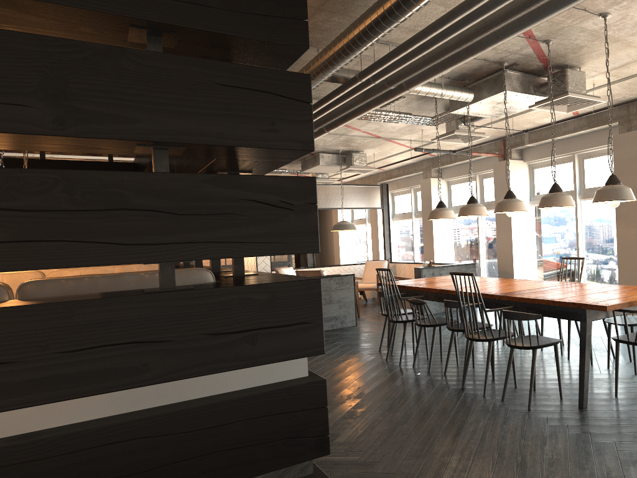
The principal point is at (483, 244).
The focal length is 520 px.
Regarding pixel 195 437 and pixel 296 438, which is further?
pixel 296 438

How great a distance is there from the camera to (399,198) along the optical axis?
13.9 meters

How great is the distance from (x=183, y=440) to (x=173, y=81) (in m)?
1.17

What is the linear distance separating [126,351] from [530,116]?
6924 mm

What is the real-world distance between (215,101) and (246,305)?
27.8 inches

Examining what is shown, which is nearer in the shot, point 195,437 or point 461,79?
point 195,437

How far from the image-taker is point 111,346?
1579mm

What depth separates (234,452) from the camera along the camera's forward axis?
1.78 m

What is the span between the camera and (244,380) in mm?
1851

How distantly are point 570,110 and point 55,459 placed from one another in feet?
17.8

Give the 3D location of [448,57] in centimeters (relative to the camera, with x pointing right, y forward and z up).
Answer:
(-28, 414, 149)

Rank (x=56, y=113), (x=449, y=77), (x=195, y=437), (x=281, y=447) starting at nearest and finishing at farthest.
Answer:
(x=56, y=113) → (x=195, y=437) → (x=281, y=447) → (x=449, y=77)

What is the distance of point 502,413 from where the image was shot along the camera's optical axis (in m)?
3.85

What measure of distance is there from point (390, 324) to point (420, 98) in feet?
9.41

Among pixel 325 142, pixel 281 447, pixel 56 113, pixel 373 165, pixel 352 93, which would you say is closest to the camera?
pixel 56 113

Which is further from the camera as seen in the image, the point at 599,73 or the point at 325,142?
the point at 325,142

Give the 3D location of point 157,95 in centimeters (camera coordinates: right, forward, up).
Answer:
(-105, 166, 48)

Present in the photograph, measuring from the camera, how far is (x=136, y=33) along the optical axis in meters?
1.73

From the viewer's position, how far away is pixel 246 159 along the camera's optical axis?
207cm

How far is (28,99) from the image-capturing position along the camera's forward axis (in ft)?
4.83

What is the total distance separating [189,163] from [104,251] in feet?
3.72

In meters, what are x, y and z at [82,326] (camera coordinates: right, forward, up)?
(-1.19, 1.54, -0.24)

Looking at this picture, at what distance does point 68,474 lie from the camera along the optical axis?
1.51 m
